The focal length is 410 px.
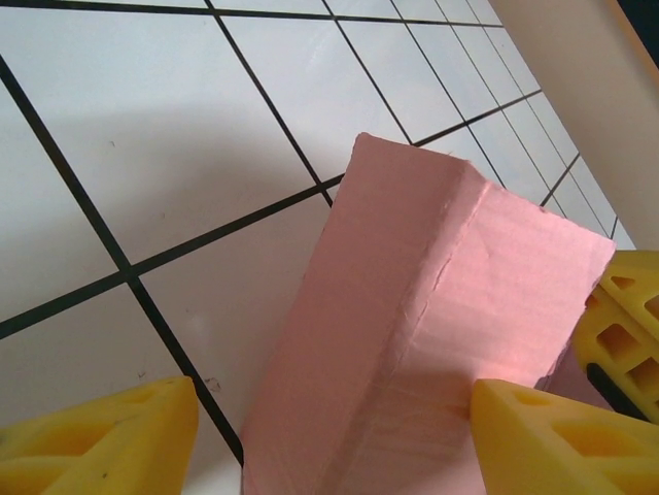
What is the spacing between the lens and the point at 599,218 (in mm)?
494

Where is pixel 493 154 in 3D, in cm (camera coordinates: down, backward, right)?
(-8.3, -35.3, 14.5)

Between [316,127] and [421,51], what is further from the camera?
[421,51]

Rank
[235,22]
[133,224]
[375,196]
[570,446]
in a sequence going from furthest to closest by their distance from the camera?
[235,22] > [133,224] > [375,196] > [570,446]

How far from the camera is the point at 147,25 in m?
0.17

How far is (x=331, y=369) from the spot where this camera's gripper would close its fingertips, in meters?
0.007

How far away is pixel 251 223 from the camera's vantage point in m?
0.17

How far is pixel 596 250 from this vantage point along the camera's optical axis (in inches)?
3.71

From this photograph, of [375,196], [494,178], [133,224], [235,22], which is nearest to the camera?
[375,196]

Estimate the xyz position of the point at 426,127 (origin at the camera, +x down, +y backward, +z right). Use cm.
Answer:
(-8.8, -29.2, 7.1)

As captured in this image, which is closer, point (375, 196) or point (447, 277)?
point (447, 277)

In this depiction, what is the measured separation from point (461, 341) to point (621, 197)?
0.63m

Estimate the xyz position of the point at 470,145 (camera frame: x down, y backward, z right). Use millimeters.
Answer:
(-84, -328, 115)

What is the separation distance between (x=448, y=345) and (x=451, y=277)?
0.01 metres

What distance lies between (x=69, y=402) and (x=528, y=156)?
430mm

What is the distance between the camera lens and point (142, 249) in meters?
0.13

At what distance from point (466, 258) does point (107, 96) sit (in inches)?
5.42

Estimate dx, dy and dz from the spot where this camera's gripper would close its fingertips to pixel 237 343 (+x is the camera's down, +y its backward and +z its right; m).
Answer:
(-0.001, -0.048, -0.033)

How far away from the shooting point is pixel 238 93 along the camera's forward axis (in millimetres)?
187

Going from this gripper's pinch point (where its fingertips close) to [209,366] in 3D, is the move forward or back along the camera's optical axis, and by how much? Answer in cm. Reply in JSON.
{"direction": "forward", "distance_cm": 3.9}

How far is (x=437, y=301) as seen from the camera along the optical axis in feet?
0.26

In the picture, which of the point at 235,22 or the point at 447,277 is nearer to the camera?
the point at 447,277

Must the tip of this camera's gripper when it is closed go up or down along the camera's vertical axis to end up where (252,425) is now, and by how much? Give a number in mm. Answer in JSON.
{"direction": "down", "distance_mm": 21}

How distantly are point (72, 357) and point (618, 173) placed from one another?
26.54 inches

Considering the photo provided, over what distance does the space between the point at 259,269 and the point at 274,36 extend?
0.452ft

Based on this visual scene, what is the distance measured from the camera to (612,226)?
51.5cm

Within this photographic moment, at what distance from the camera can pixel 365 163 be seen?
109 millimetres
